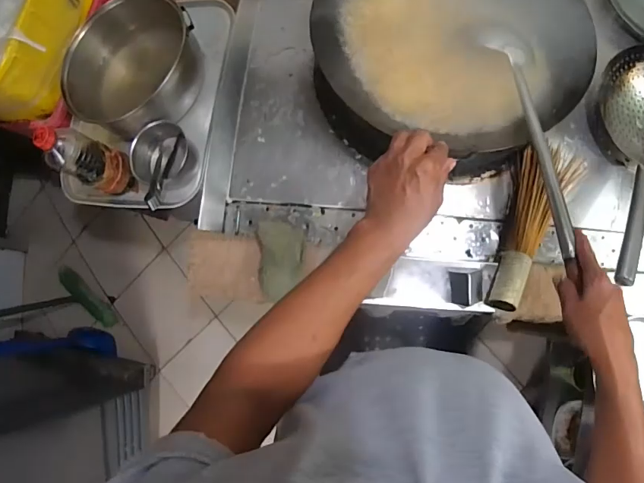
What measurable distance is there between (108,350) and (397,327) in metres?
1.03

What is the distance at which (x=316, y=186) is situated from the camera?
2.624 feet

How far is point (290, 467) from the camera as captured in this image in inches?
10.20

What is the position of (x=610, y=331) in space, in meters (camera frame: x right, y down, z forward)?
(0.286, 0.093, 0.399)

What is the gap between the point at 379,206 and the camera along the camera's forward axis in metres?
0.50

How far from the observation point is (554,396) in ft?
3.31

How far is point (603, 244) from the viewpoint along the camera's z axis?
729mm

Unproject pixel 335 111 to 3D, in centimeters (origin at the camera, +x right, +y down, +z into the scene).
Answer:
(2.0, -23.1, 81.0)

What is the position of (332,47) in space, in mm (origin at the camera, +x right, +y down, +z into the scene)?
(9, -284, 649)

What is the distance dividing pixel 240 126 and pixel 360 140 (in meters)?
0.22

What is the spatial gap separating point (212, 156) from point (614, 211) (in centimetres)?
72.8

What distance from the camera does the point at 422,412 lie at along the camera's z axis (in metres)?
0.34

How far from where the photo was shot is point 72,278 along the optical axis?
1580mm

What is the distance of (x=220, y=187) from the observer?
0.81 metres

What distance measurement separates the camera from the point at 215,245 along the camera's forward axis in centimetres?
77.0
